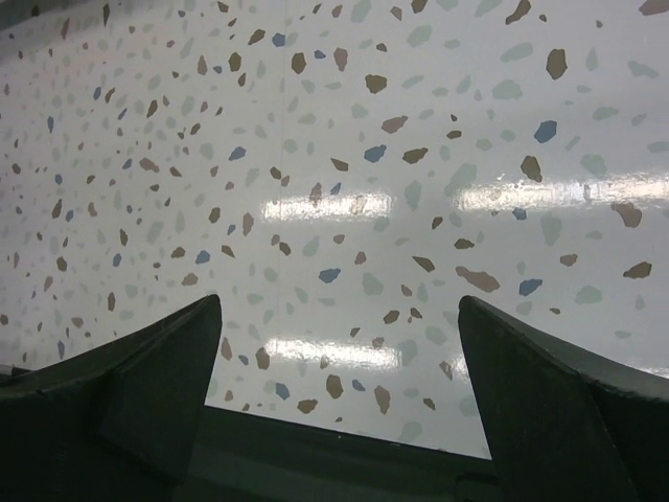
1. Quick one: depth of point (572, 440) in centimetres?
8 cm.
2. Camera distance of point (423, 475) in centimetres?
29 cm.
3. Determine whether point (347, 458) is located at a distance greater than 50 cm from the camera.
No.
